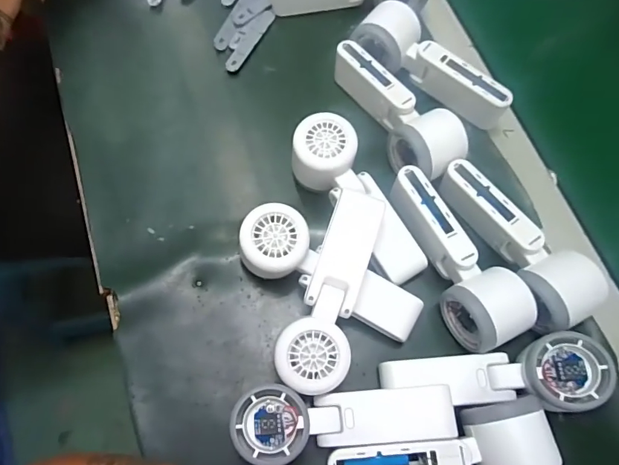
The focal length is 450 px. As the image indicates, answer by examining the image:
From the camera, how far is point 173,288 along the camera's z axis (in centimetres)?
39.7

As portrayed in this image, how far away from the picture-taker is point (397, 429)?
0.324m

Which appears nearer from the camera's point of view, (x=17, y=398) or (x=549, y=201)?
(x=549, y=201)

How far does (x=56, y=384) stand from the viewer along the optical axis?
982 mm

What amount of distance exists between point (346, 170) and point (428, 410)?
21.3 centimetres

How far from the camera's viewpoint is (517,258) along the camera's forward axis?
0.400 m

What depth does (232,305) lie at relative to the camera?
397mm

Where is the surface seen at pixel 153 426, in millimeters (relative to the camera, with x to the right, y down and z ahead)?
(-127, 157, 345)

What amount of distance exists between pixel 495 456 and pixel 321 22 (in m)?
0.462

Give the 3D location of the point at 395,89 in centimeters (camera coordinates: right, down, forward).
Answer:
(8.0, -13.2, 44.7)

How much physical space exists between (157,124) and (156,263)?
15.4 centimetres

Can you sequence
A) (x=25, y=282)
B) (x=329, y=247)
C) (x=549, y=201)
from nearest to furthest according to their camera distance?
1. (x=329, y=247)
2. (x=549, y=201)
3. (x=25, y=282)

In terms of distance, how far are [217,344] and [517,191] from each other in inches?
12.40

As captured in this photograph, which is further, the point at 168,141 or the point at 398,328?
the point at 168,141

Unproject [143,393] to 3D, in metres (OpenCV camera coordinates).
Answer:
(-0.138, 0.133, 0.354)

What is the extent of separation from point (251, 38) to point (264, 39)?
0.014 metres

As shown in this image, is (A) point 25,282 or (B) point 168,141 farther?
(A) point 25,282

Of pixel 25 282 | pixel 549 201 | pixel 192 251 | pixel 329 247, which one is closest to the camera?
pixel 329 247

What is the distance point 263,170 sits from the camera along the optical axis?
1.506ft

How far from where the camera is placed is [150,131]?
0.468 m

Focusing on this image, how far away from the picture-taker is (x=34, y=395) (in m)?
0.957

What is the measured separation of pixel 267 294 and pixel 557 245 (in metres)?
0.275

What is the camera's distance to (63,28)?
502 millimetres
